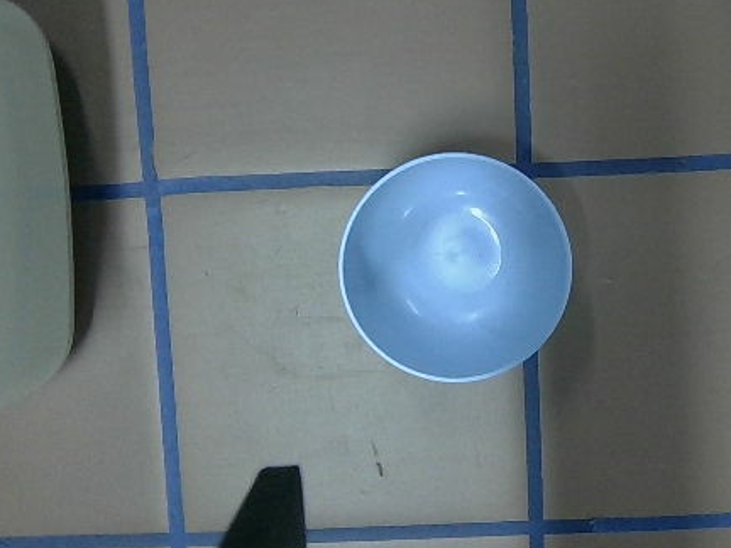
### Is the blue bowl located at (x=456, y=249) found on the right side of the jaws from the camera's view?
No

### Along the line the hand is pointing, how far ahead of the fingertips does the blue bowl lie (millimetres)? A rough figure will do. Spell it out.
Three hundred forty-nine millimetres

